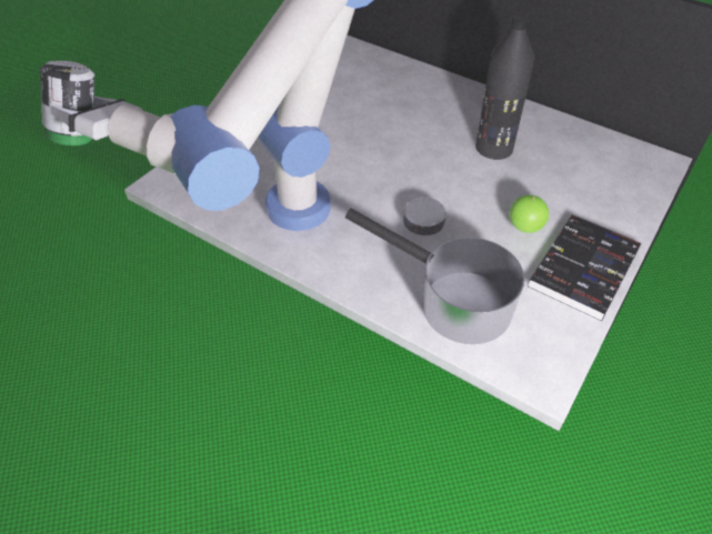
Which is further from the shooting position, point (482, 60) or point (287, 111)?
point (482, 60)

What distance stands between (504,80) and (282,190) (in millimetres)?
502

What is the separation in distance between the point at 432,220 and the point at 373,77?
57.9 cm

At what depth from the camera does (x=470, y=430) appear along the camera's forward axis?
1.769 meters

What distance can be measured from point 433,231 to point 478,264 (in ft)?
0.422

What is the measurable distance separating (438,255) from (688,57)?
0.724 metres

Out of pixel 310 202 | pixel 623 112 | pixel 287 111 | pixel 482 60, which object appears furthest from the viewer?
pixel 482 60

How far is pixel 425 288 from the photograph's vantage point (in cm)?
107.9

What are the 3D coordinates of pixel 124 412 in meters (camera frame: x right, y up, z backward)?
(-0.651, -0.411, -1.813)

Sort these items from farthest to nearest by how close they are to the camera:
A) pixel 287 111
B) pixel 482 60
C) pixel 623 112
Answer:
1. pixel 482 60
2. pixel 623 112
3. pixel 287 111

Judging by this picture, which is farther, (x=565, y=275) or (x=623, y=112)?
(x=623, y=112)

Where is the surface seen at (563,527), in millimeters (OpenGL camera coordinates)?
(529, -665, -1588)

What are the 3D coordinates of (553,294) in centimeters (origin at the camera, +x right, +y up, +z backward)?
(36.4, -5.1, -115.1)

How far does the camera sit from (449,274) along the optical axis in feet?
3.904

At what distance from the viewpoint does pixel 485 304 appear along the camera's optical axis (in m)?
1.142

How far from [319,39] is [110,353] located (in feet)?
4.439

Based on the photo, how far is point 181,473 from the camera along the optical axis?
1.692 metres

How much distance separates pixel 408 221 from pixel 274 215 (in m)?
0.264

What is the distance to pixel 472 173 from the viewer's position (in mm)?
1392

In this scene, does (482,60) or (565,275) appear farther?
(482,60)

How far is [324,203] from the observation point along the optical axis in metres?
1.274

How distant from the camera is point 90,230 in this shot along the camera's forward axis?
7.527ft

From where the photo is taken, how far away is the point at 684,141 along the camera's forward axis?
4.699ft
